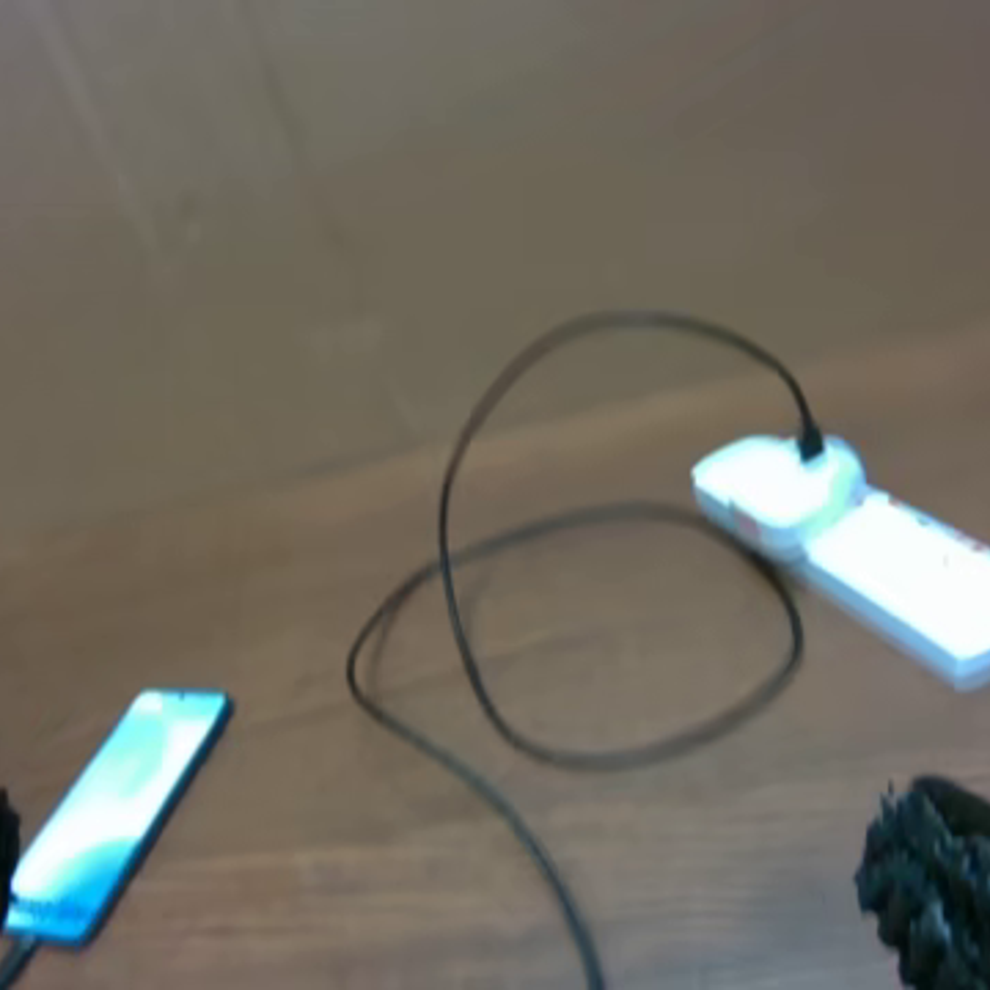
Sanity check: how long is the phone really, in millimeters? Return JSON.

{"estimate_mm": 156}

